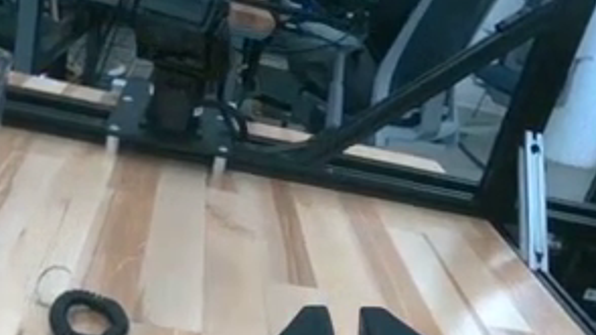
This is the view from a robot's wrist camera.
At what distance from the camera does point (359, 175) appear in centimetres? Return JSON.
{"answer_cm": 70.9}
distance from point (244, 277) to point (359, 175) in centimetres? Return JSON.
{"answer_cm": 26.1}
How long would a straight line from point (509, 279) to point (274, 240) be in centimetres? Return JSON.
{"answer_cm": 22.4}
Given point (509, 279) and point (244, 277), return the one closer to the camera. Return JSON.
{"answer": "point (244, 277)"}
